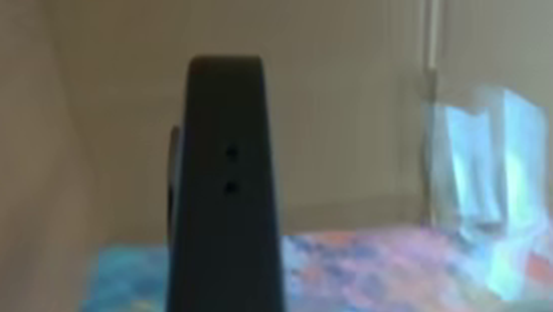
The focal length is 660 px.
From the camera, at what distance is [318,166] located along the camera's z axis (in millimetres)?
847

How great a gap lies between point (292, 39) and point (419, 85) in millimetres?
162

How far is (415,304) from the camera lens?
0.960 metres

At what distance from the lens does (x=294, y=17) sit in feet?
2.487

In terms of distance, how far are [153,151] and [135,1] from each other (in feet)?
0.623

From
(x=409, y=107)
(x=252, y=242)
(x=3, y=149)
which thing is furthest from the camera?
(x=409, y=107)

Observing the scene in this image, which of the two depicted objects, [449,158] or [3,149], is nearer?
[3,149]

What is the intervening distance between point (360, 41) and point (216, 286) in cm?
71.4

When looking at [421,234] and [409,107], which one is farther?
[421,234]

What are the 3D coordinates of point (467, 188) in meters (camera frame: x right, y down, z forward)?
(0.246, 0.043, 0.868)

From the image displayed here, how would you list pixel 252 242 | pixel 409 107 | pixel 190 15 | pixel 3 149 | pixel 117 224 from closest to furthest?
pixel 252 242 < pixel 3 149 < pixel 190 15 < pixel 409 107 < pixel 117 224

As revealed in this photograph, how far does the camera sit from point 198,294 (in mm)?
80

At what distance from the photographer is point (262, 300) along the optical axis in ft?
0.264

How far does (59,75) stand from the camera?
0.765 m

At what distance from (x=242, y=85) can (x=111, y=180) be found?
2.495 feet

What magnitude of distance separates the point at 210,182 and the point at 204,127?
0.047 feet

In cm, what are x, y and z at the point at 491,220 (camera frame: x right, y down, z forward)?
(28.6, 8.8, 89.3)

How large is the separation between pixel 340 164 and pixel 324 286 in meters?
0.200

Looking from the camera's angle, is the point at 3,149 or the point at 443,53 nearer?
the point at 3,149

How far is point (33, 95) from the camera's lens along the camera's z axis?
0.677m

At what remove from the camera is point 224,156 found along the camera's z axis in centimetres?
10.2

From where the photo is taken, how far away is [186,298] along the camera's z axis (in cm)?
8.0

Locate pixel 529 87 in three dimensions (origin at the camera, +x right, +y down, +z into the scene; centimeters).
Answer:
(29.8, -7.9, 80.5)
